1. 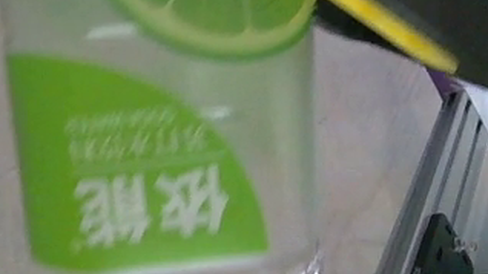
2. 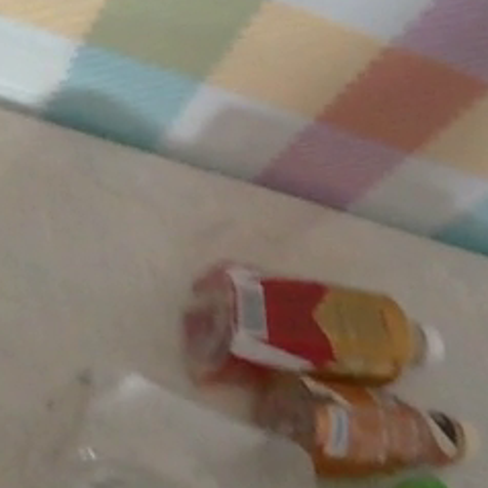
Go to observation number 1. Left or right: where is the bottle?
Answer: left
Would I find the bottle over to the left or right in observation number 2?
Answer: right
